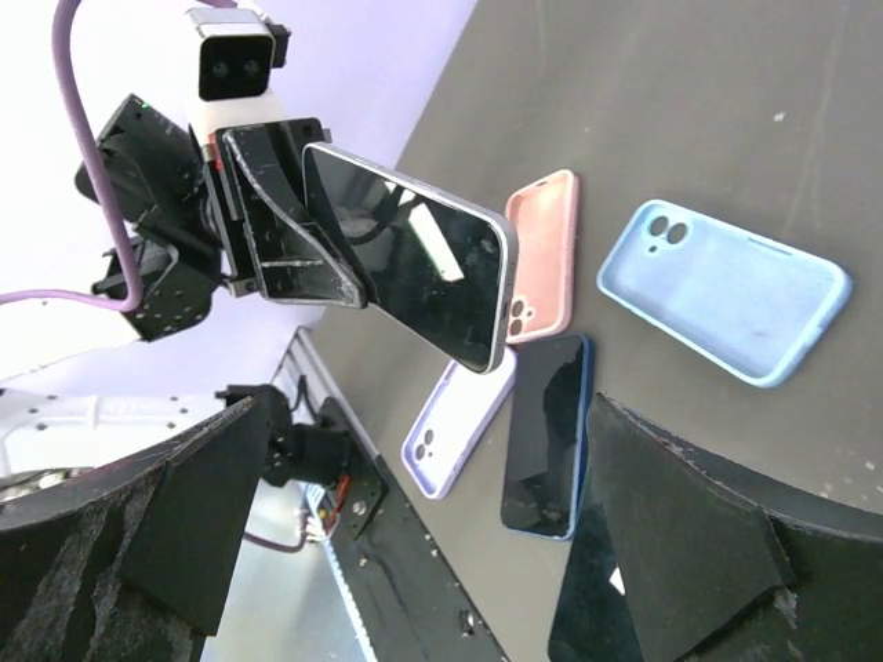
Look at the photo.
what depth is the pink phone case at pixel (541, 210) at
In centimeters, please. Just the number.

49.0

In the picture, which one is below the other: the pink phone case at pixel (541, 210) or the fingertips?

the fingertips

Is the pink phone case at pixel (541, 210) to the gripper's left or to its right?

right

